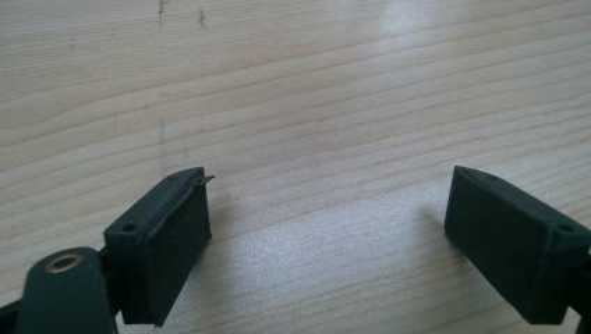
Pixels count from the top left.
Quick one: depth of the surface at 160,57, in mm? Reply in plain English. Estimated at 145 mm.
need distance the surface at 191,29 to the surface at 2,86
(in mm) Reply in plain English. Best guess: 89 mm.
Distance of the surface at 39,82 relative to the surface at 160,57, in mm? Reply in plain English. Approximately 55 mm.
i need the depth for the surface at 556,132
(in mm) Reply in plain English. Roughly 123 mm.
